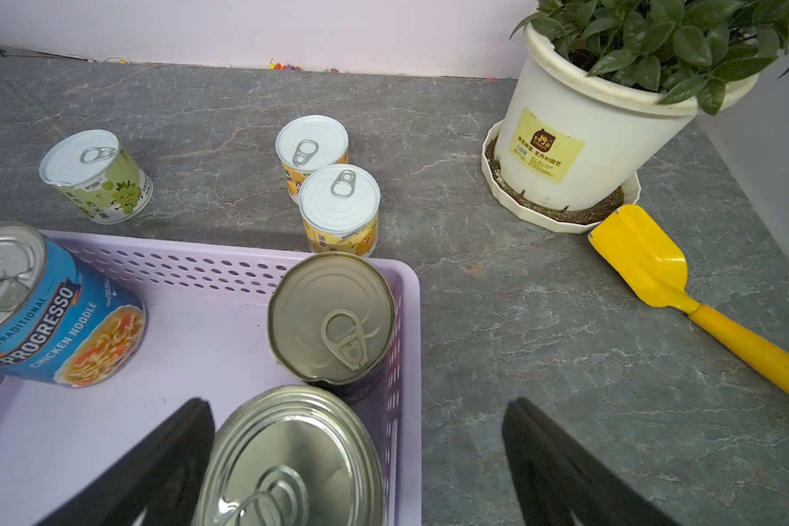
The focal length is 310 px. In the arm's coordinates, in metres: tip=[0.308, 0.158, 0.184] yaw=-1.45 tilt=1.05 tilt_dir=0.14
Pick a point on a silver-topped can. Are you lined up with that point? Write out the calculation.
Silver-topped can: at (332, 304)
Where the gripper would land if lowered vertically: (359, 433)
Error right in the image ≈ -0.016 m
Error up in the image ≈ 0.061 m
Image right, in the arm's axes = (cos(yaw), sin(yaw)) = (cos(-1.45), sin(-1.45)) = (0.121, -0.993)
Image up, in the arm's axes = (-sin(yaw), cos(yaw)) = (0.993, 0.121)
Move = error right × image right + error up × image up = -0.016 × (0.121, -0.993) + 0.061 × (0.993, 0.121) = (0.059, 0.023) m
New position = tip + move = (0.308, 0.158) + (0.059, 0.023) = (0.367, 0.181) m
Length of the move = √(0.059² + 0.023²) = 0.063 m
Lined up (within 0.02 m)? 0.063 ≥ 0.02, so no
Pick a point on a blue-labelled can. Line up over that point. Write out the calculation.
Blue-labelled can: at (16, 310)
Where the gripper would land if lowered vertically: (359, 433)
Error right in the image ≈ -0.204 m
Error up in the image ≈ 0.057 m
Image right, in the arm's axes = (cos(yaw), sin(yaw)) = (cos(-1.45), sin(-1.45)) = (0.121, -0.993)
Image up, in the arm's axes = (-sin(yaw), cos(yaw)) = (0.993, 0.121)
Move = error right × image right + error up × image up = -0.204 × (0.121, -0.993) + 0.057 × (0.993, 0.121) = (0.032, 0.209) m
New position = tip + move = (0.308, 0.158) + (0.032, 0.209) = (0.340, 0.367) m
Length of the move = √(0.032² + 0.209²) = 0.211 m
Lined up already (within 0.02 m)? 0.211 ≥ 0.02, so no
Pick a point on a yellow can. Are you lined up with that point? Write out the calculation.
Yellow can: at (313, 139)
Where the gripper would land if lowered vertically: (359, 433)
Error right in the image ≈ -0.048 m
Error up in the image ≈ 0.250 m
Image right, in the arm's axes = (cos(yaw), sin(yaw)) = (cos(-1.45), sin(-1.45)) = (0.121, -0.993)
Image up, in the arm's axes = (-sin(yaw), cos(yaw)) = (0.993, 0.121)
Move = error right × image right + error up × image up = -0.048 × (0.121, -0.993) + 0.250 × (0.993, 0.121) = (0.242, 0.078) m
New position = tip + move = (0.308, 0.158) + (0.242, 0.078) = (0.550, 0.236) m
Length of the move = √(0.242² + 0.078²) = 0.254 m
Lined up (within 0.02 m)? 0.254 ≥ 0.02, so no
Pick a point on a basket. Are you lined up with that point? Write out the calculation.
Basket: at (13, 442)
Where the gripper would land if lowered vertically: (359, 433)
Error right in the image ≈ -0.273 m
Error up in the image ≈ -0.002 m
Image right, in the arm's axes = (cos(yaw), sin(yaw)) = (cos(-1.45), sin(-1.45)) = (0.121, -0.993)
Image up, in the arm's axes = (-sin(yaw), cos(yaw)) = (0.993, 0.121)
Move = error right × image right + error up × image up = -0.273 × (0.121, -0.993) + (-0.002) × (0.993, 0.121) = (-0.035, 0.271) m
New position = tip + move = (0.308, 0.158) + (-0.035, 0.271) = (0.273, 0.429) m
Length of the move = √((-0.035)² + 0.271²) = 0.273 m
Lined up (within 0.02 m)? 0.273 ≥ 0.02, so no
